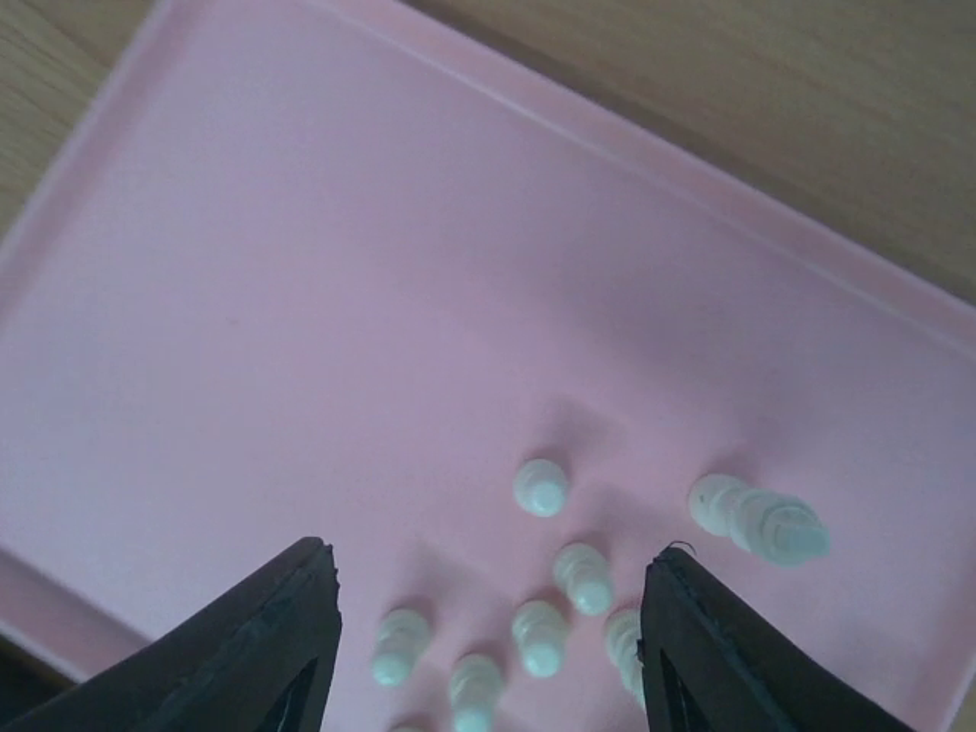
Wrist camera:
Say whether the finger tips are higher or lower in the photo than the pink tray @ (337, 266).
lower
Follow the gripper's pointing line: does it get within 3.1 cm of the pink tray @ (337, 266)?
nope
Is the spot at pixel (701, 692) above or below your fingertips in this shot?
below
